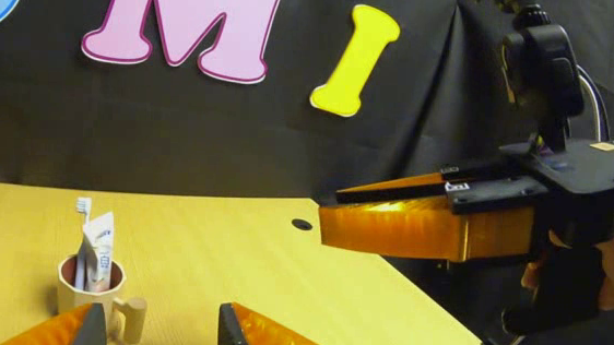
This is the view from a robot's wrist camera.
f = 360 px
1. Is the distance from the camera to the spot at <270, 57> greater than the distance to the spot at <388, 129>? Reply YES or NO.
NO
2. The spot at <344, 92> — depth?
approximately 0.819 m
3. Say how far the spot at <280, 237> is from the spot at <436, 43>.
approximately 0.750 m
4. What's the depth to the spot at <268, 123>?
approximately 0.754 m
